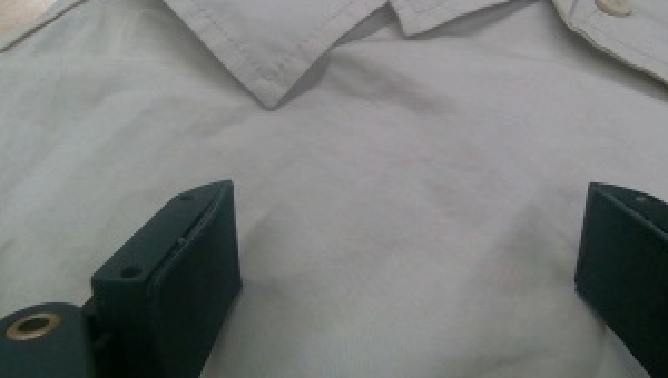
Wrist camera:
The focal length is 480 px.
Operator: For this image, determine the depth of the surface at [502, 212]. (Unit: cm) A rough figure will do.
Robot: 10 cm
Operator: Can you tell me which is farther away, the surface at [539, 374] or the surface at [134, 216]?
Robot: the surface at [134, 216]
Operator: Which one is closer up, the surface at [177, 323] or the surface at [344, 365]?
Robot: the surface at [177, 323]
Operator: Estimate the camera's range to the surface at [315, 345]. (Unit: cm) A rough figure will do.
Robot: 9 cm
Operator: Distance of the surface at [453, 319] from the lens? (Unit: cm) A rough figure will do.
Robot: 9 cm
